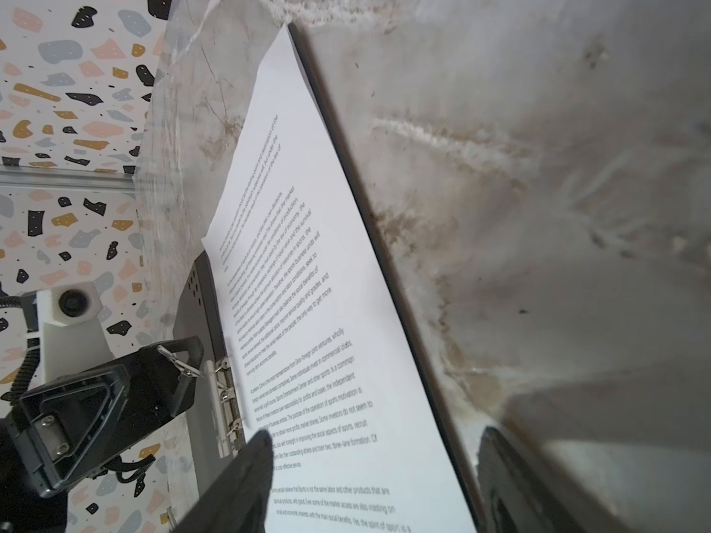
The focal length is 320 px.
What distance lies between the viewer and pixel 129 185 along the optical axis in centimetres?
81.3

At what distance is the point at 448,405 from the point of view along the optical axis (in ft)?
0.357

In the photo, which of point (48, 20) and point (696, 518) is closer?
point (696, 518)

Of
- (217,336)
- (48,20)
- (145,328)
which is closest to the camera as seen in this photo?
(217,336)

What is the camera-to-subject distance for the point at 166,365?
11.88 inches

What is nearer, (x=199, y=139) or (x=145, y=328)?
(x=199, y=139)

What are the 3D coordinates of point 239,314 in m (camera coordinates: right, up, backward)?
(-0.091, -0.036, -0.261)

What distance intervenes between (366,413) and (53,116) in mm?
741

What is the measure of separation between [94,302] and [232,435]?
16.2 cm

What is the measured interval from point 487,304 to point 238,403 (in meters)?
0.249

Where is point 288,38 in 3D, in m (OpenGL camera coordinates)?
(-0.035, 0.112, -0.170)

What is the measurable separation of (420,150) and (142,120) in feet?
2.297

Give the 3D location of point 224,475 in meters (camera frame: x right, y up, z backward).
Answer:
(-0.030, -0.045, -0.077)

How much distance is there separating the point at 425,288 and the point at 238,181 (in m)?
0.181

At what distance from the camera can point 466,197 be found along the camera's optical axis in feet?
0.320

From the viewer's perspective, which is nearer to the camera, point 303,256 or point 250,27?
point 303,256

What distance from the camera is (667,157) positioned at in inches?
2.38

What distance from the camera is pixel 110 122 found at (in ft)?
2.021

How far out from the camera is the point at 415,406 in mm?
119

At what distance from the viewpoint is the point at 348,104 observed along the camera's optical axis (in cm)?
13.9

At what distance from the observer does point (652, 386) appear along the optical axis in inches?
2.57

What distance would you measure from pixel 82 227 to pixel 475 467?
3.118ft

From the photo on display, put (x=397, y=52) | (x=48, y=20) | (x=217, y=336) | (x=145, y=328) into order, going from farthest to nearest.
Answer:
(x=145, y=328)
(x=48, y=20)
(x=217, y=336)
(x=397, y=52)
